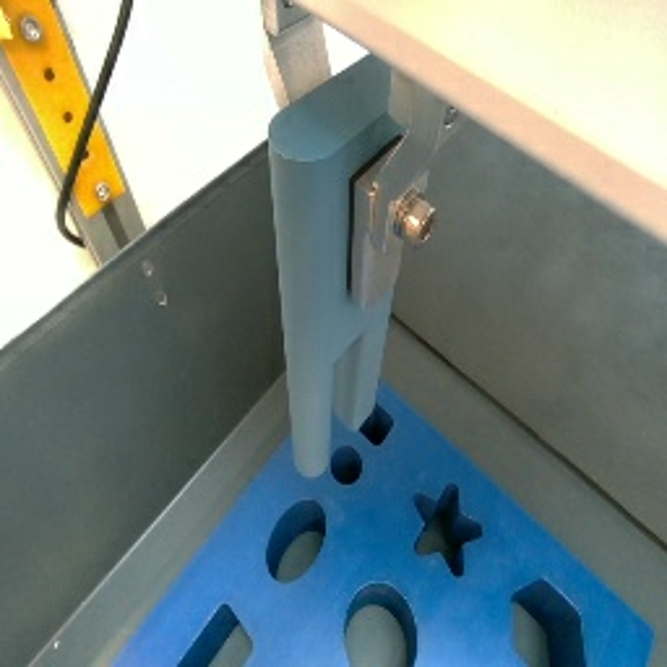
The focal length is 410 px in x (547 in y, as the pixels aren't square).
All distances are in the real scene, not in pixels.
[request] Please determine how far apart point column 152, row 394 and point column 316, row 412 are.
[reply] 16.6 cm
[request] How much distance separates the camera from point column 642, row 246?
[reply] 29.8 cm
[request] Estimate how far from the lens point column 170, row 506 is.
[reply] 32.9 cm
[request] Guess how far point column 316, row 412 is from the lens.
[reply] 18.5 cm
